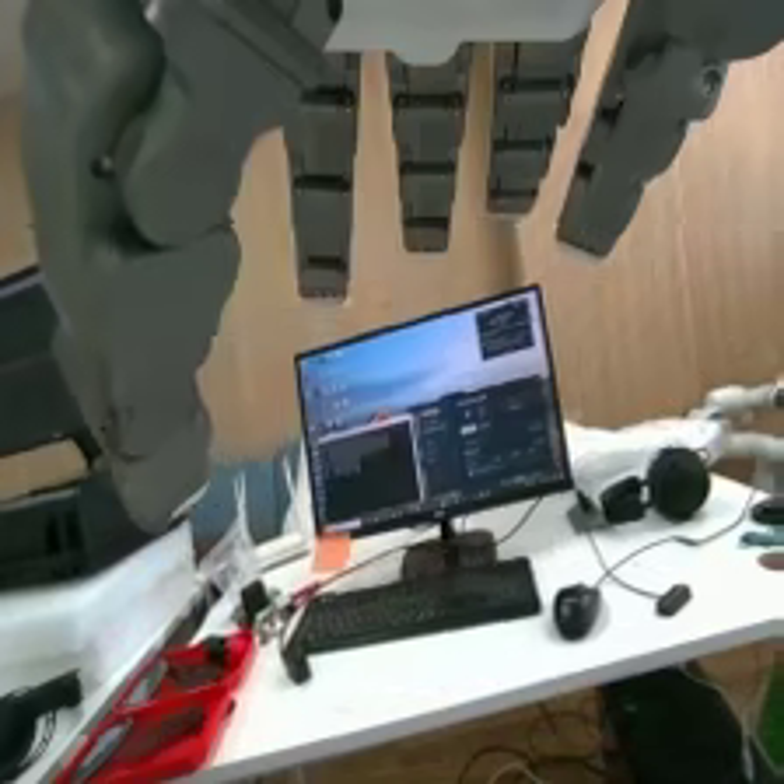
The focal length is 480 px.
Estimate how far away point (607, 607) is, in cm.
73.5
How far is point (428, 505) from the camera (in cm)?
99.8
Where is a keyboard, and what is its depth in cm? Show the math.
Position in the image: (509, 589)
Edge pixels: (300, 627), (534, 585)
Size in pixels = √((534 − 300)² + (627 − 585)²) = 238 px
True size ≈ 42.6 cm
Distance from the camera = focal length × true size / size in pixels = 480 × 42.6 / 238 = 85.9 cm
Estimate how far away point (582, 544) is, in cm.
94.4
